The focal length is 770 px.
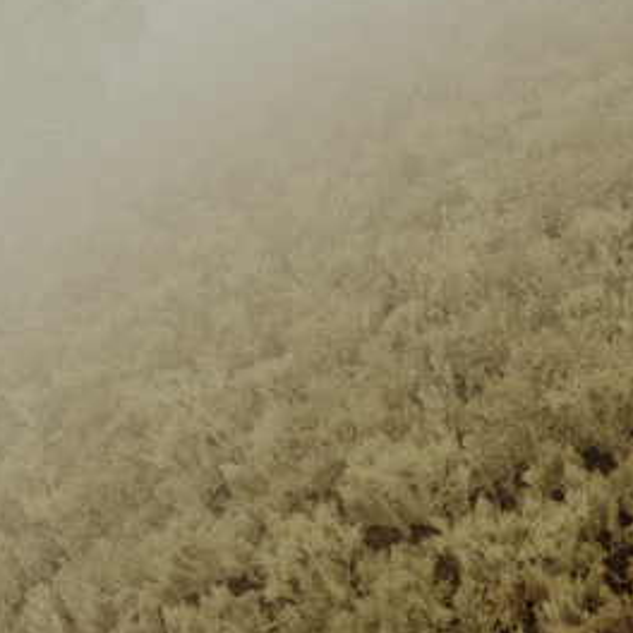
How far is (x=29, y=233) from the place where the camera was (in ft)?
54.1

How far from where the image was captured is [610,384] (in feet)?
14.7

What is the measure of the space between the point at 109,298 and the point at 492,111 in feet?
17.9

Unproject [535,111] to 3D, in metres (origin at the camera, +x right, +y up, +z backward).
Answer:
(3.08, 2.78, -10.86)

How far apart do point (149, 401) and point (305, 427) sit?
144 centimetres

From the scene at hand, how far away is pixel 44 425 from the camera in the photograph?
8511mm

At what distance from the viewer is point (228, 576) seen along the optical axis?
5.20 meters

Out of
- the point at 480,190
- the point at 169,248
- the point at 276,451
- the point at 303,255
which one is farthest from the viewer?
the point at 169,248

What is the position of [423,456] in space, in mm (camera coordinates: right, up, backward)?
(667, -879, -4622)

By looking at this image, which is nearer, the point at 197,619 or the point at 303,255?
the point at 197,619

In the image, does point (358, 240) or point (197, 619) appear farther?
point (358, 240)

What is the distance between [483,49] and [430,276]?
7896mm

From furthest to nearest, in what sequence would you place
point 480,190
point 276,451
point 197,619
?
point 480,190
point 276,451
point 197,619

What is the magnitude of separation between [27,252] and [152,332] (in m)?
6.92

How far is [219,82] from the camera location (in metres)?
23.5

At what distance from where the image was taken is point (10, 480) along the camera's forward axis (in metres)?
6.69

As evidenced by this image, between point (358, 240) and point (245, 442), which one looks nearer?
point (245, 442)

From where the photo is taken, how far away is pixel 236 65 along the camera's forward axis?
25.6 metres

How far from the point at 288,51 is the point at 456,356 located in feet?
69.8

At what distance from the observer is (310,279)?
863 centimetres

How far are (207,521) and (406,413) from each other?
1.64 meters

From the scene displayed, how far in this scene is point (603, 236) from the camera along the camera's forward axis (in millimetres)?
6510

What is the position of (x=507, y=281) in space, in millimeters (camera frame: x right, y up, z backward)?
(1766, 288, -7012)
